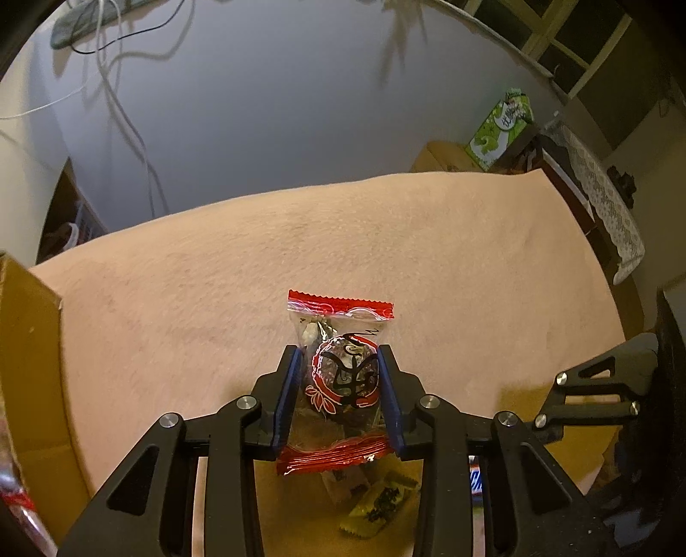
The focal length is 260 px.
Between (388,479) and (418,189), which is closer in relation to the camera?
(388,479)

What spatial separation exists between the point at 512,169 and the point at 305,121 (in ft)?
2.583

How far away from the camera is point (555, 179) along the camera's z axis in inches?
22.88

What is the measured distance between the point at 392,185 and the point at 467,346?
0.138 m

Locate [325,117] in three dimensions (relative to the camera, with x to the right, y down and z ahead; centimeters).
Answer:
(-3.2, -38.4, 52.2)

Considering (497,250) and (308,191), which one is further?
(497,250)

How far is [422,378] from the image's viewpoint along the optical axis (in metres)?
0.146

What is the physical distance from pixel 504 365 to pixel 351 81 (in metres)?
0.582

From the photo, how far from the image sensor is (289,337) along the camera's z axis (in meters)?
0.137

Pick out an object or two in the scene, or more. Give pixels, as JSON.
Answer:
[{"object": "clear packet", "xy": [341, 376]}]

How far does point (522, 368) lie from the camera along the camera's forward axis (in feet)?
0.546

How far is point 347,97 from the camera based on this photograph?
0.488 meters

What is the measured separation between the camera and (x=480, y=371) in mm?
157

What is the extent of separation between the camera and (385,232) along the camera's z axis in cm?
18.0

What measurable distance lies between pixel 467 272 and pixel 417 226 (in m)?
0.053

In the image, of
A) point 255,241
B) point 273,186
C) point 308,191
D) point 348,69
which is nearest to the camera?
point 255,241

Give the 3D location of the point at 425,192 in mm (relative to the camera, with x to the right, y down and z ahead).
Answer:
(75, -80, 211)

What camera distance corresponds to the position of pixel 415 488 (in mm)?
111
